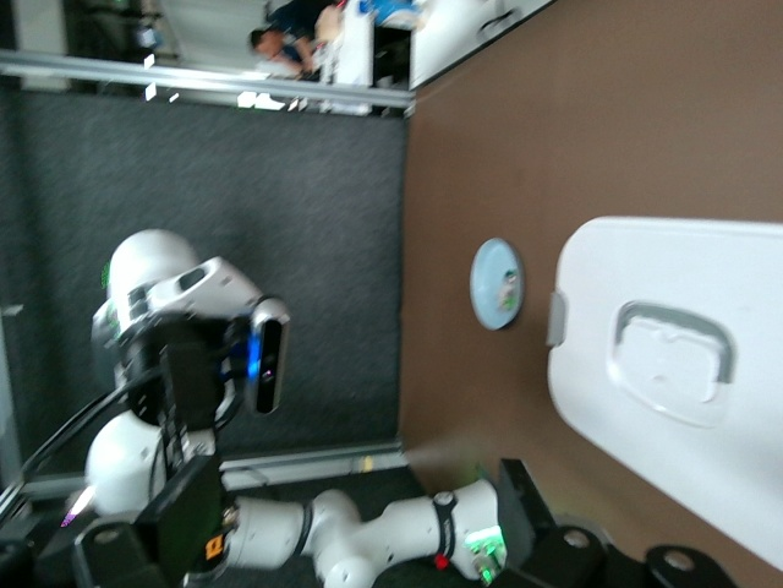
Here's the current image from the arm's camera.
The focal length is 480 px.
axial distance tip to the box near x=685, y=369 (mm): 230
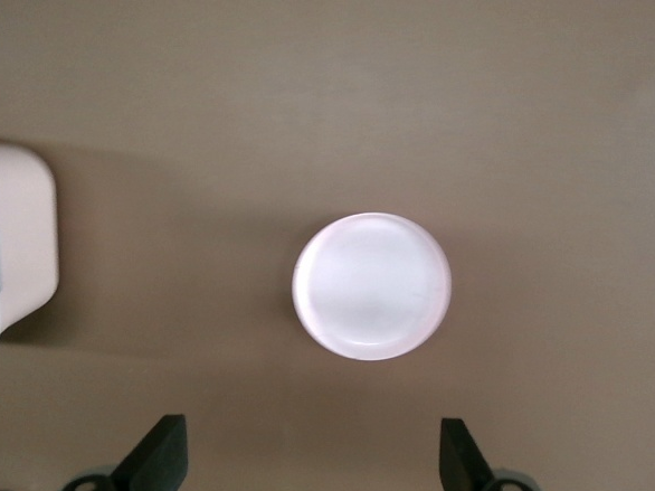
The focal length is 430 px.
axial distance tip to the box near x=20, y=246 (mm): 284
